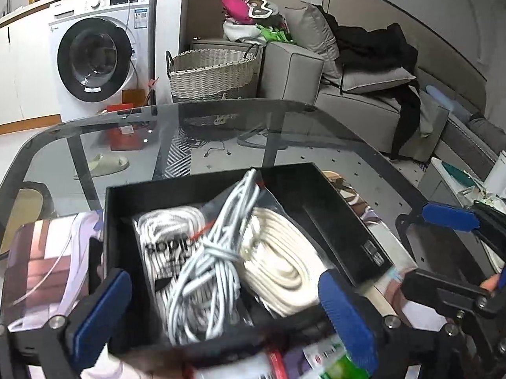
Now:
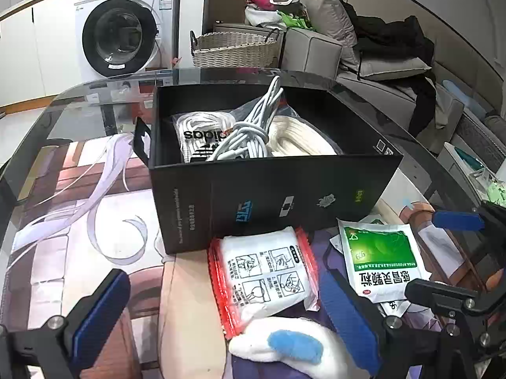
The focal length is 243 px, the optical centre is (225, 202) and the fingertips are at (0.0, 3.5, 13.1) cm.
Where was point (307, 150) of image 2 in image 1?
[286, 256]
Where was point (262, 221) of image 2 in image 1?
[233, 350]
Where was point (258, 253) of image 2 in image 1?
out of view
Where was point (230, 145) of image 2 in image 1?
[197, 270]
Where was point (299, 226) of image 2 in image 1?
[274, 341]
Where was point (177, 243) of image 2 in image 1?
[152, 365]
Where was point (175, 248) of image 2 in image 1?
[151, 368]
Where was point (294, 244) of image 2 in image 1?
[265, 372]
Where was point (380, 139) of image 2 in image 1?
[369, 239]
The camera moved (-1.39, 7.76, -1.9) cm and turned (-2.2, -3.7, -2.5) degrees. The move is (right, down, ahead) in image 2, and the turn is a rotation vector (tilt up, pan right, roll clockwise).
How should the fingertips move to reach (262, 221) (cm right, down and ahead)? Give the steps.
Match in image 1: (233, 350)
Lens distortion: too large to triangulate
Depth by eye ≈ 15.7 cm
Right of the camera = (x − centre x) × depth / focal length = (262 − 225) × 15.7 / 243 = 2.4 cm
Down from the camera = (y − centre y) × depth / focal length = (221 − 202) × 15.7 / 243 = 1.2 cm
Offset = (right, down, depth) − fingertips = (2.4, 1.2, 15.7) − (0.0, 3.5, 13.1) = (2.4, -2.3, 2.6) cm
Between the fingers? no
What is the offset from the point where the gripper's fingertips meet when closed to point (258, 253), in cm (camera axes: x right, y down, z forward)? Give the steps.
Match in image 1: out of view, so can't triangulate
Depth by eye ≈ 13.9 cm
Right of the camera = (x − centre x) × depth / focal length = (258 − 225) × 13.9 / 243 = 1.9 cm
Down from the camera = (y − centre y) × depth / focal length = (253 − 202) × 13.9 / 243 = 2.9 cm
Offset = (right, down, depth) − fingertips = (1.9, 2.9, 13.9) − (0.0, 3.5, 13.1) = (1.9, -0.6, 0.8) cm
Between the fingers? maybe
